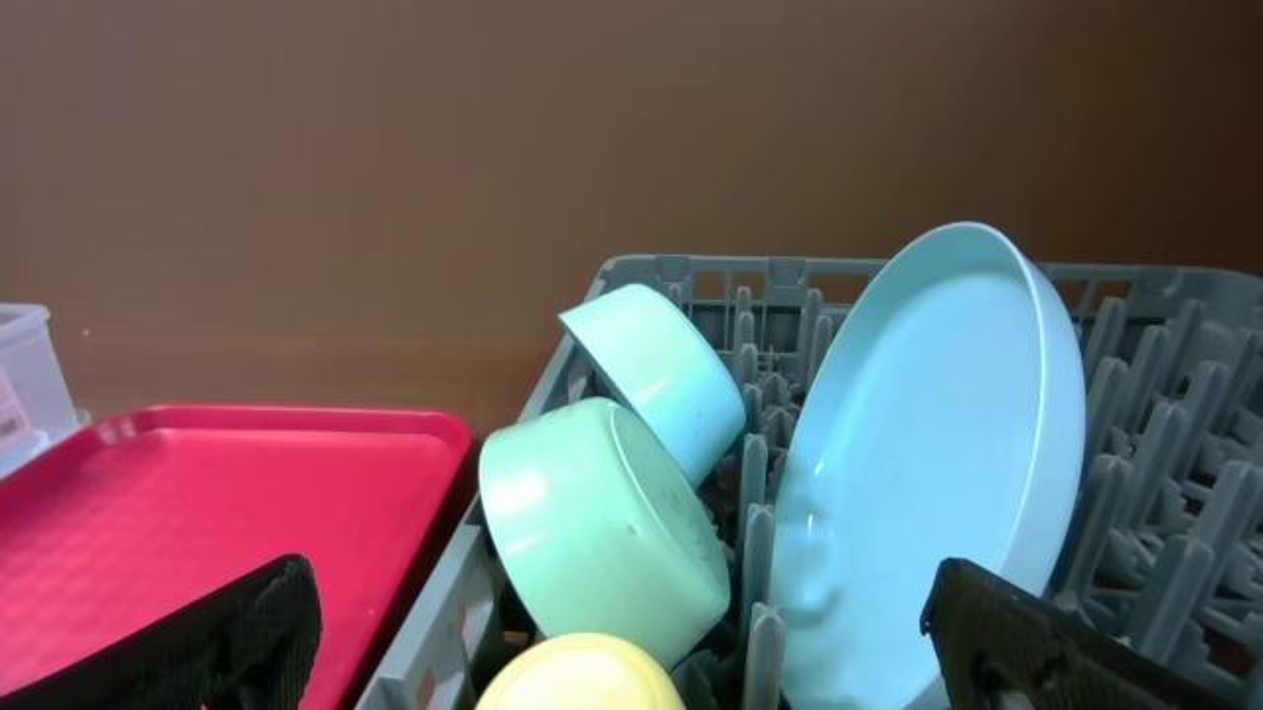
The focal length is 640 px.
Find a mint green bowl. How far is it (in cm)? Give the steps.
Position in the image: (602, 533)
Edge pixels: (542, 416), (668, 668)
Size in the image = √((668 - 542)² + (668 - 416)²) = 282 px
Actual size ≈ 10.1 cm
Depth = focal length × actual size / size in the image = 640 × 10.1 / 282 = 22.9 cm
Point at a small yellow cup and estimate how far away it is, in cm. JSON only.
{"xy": [585, 671], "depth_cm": 14.1}
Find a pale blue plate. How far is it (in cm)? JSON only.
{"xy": [936, 450], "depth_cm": 25.5}
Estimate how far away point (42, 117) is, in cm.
58.9
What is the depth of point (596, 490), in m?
0.222
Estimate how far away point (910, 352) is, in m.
0.284
